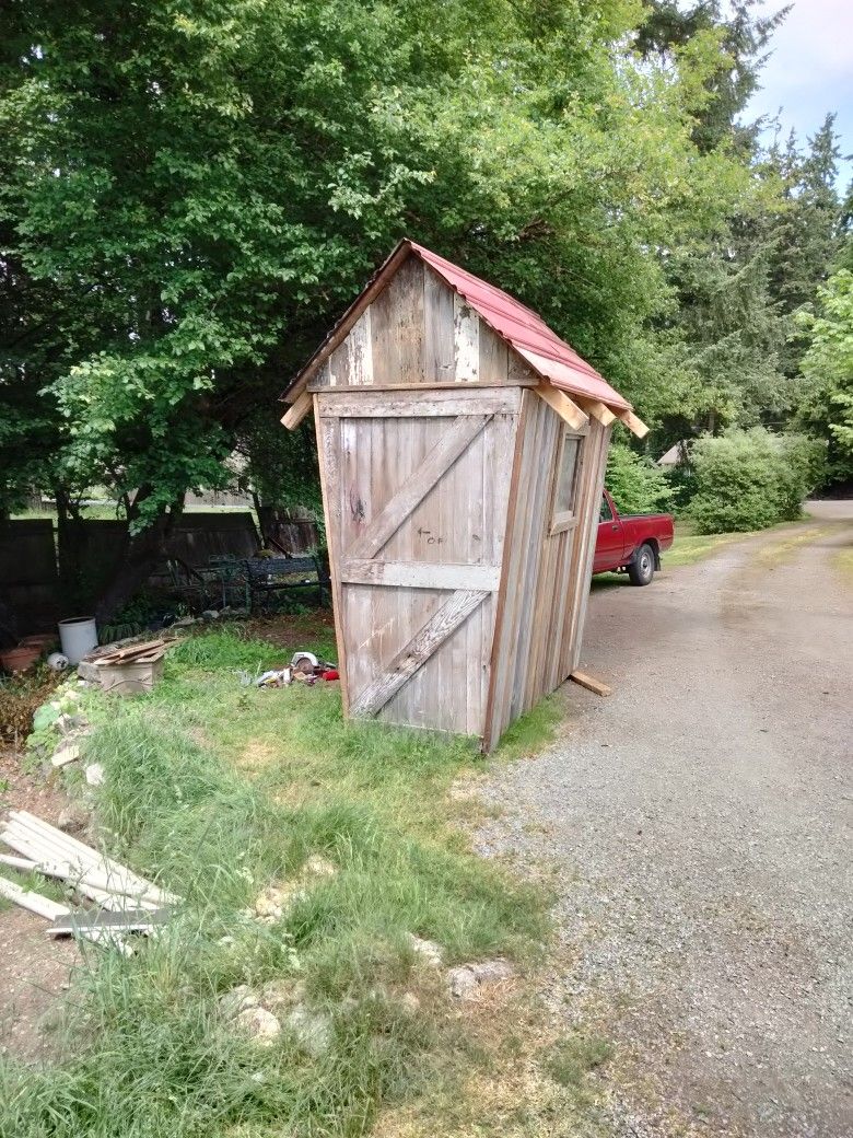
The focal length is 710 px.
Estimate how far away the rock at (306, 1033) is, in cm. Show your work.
Edges: (285, 1019), (331, 1041)
Actual size ≈ 17.7 cm
Size in the image = √((331 - 285)² + (1041 - 1019)²) = 51 px
Distance = focal length · actual size / size in the image = 710 · 17.7 / 51 = 246.4 cm
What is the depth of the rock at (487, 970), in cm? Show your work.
Edges: (473, 974), (513, 967)
Actual size ≈ 16.9 cm
Size in the image = √((513 - 473)² + (974 - 967)²) = 41 px
Distance = focal length · actual size / size in the image = 710 · 16.9 / 41 = 292.7 cm
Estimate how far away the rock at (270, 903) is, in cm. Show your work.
Edges: (255, 903), (288, 903)
Actual size ≈ 15.2 cm
Size in the image = 288 - 255 = 33 px
Distance = focal length · actual size / size in the image = 710 · 15.2 / 33 = 327.0 cm
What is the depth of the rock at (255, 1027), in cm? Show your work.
Edges: (241, 1011), (277, 1038)
Actual size ≈ 16.1 cm
Size in the image = √((277 - 241)² + (1038 - 1011)²) = 45 px
Distance = focal length · actual size / size in the image = 710 · 16.1 / 45 = 254.0 cm
